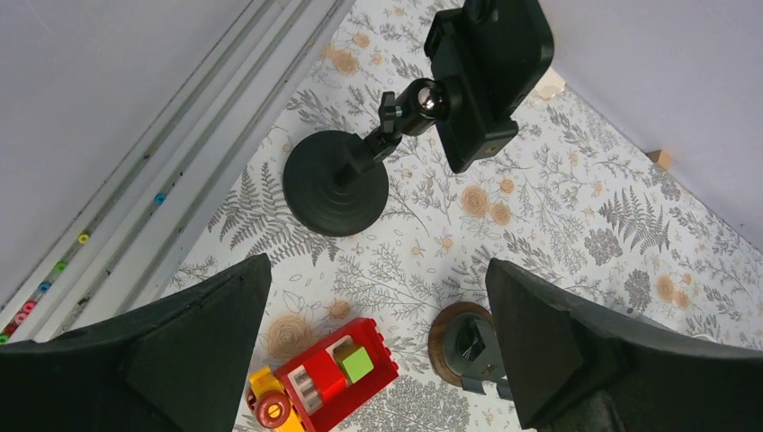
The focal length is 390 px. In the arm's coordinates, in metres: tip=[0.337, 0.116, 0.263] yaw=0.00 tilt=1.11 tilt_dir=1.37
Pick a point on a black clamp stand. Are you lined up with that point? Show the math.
Black clamp stand: pixel (335, 173)
Spot straight below the gripper: (284, 285)
Error right in the picture ≈ 0.040 m
Error up in the picture ≈ 0.110 m
Picture right, in the arm's axes = (cos(yaw), sin(yaw)) = (cos(0.00), sin(0.00)) = (1.000, 0.000)
Picture up, in the arm's axes = (-sin(yaw), cos(yaw)) = (0.000, 1.000)
Move = error right × picture right + error up × picture up = 0.040 × (1.000, 0.000) + 0.110 × (0.000, 1.000) = (0.040, 0.110) m
New position = tip + move = (0.337, 0.116) + (0.040, 0.110) = (0.377, 0.226) m
Length of the move = √(0.040² + 0.110²) = 0.117 m
Lined up (within 0.02 m)? 0.117 ≥ 0.02, so no
